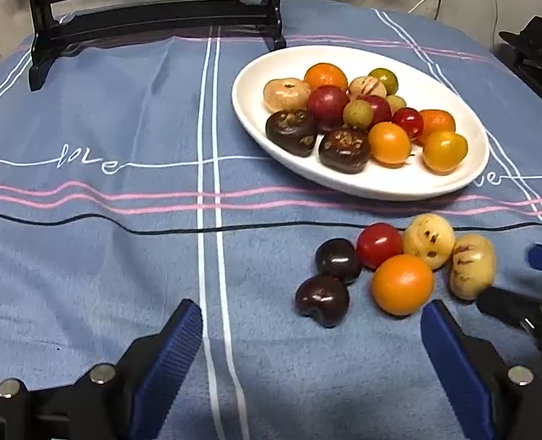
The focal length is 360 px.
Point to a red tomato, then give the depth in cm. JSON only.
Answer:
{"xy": [378, 245], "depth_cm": 22.1}

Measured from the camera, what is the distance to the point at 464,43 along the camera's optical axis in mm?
531

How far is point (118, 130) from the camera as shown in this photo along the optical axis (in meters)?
0.307

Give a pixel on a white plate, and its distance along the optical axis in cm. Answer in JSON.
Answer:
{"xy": [475, 172], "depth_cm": 25.7}

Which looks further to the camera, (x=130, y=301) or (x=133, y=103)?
(x=133, y=103)

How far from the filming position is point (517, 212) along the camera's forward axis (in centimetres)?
26.9

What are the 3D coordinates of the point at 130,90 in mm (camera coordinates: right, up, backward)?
(-156, 138, -349)

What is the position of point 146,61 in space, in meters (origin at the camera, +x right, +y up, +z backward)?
(-0.162, 0.197, -0.397)

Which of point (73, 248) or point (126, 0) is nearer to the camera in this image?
point (73, 248)

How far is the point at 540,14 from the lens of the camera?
962 mm

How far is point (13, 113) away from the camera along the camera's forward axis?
0.323m

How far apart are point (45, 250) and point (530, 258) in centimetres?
34.0

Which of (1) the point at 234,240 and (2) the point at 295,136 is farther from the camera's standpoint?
(2) the point at 295,136

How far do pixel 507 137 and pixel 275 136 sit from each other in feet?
0.939

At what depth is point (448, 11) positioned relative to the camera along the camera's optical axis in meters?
1.001

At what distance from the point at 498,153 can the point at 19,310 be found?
0.460 meters

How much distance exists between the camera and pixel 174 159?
290 millimetres

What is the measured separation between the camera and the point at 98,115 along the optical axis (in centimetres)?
32.1

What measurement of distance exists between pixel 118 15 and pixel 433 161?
0.447 m
